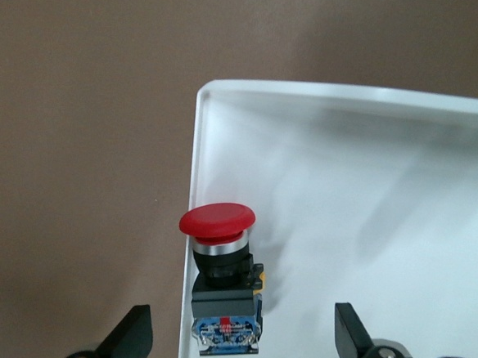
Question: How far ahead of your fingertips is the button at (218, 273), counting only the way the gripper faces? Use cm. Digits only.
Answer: 4.5

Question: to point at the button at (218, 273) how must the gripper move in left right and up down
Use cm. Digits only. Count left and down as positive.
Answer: 1.8, -0.3

